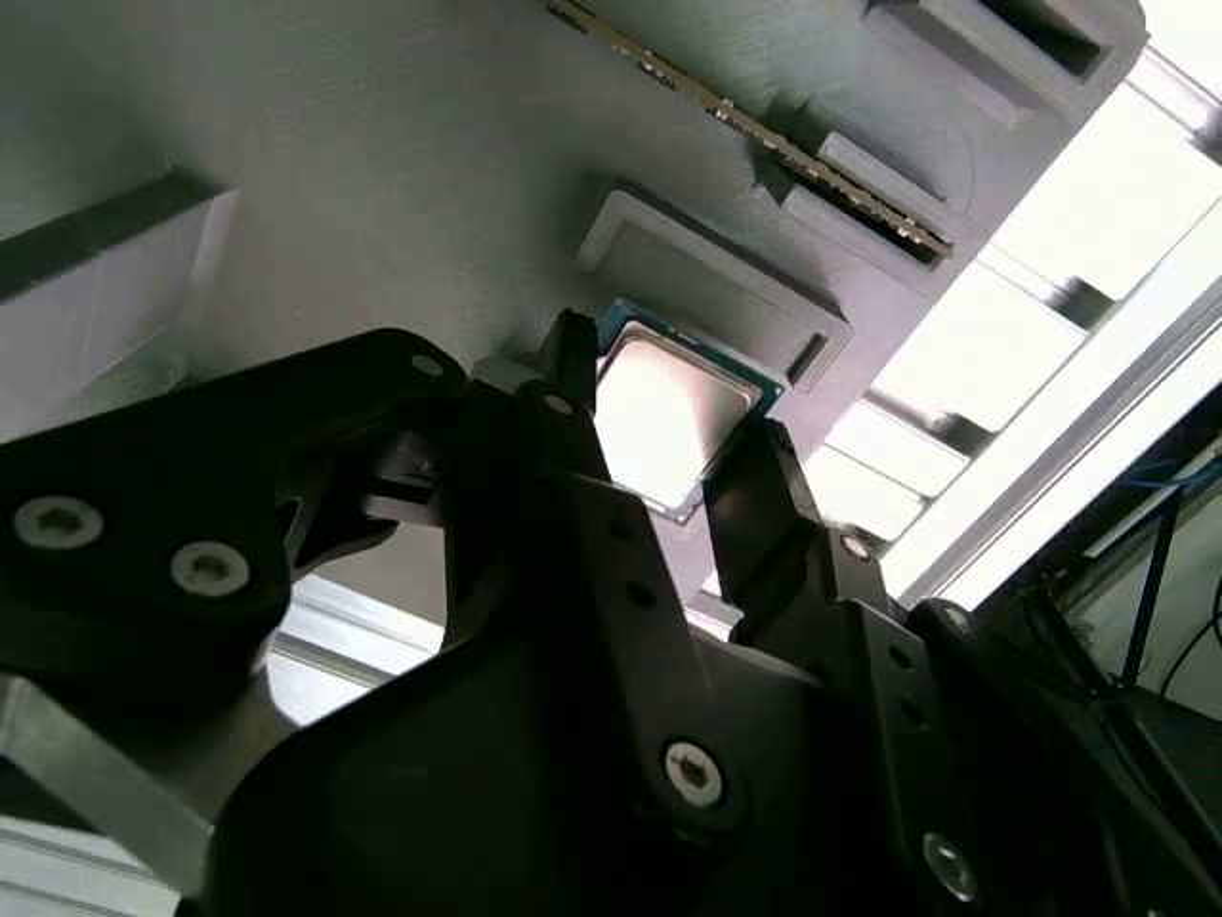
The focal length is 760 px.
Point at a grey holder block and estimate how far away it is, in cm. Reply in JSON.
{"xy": [663, 262], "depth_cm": 15.2}
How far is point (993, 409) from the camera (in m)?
0.19
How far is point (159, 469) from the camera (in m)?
0.07
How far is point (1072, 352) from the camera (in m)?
0.18
